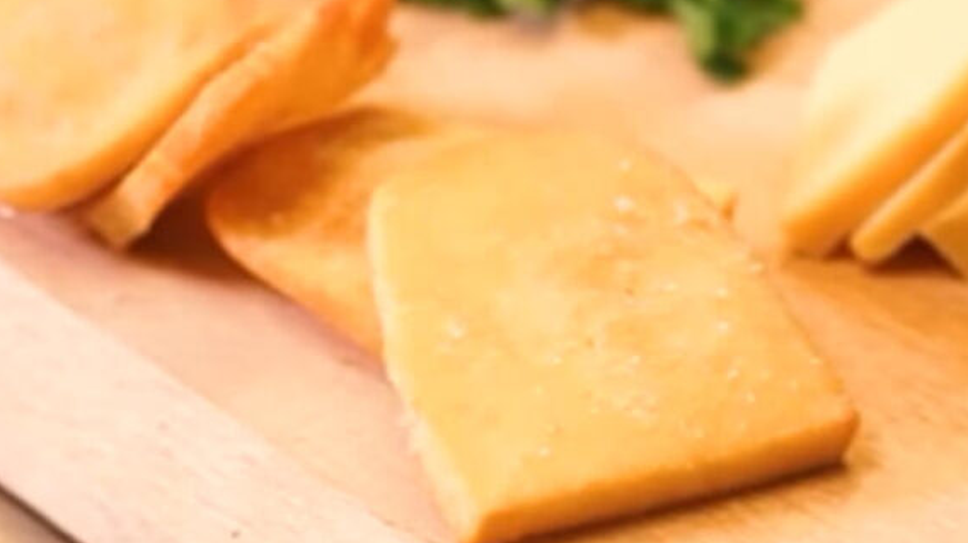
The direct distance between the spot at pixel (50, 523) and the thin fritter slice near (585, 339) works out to 10 centimetres.
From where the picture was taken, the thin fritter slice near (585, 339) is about 52 centimetres away.
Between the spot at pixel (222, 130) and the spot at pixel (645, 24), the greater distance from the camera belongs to the spot at pixel (645, 24).
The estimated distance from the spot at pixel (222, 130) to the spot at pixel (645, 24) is 11 centimetres.
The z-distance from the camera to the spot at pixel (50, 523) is 57 centimetres.
